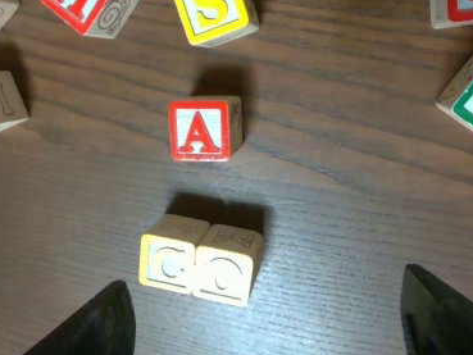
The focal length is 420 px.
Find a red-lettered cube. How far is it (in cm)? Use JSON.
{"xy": [205, 117], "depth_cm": 19.7}
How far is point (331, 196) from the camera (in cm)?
22.5
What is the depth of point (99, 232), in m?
0.256
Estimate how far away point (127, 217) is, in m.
0.250
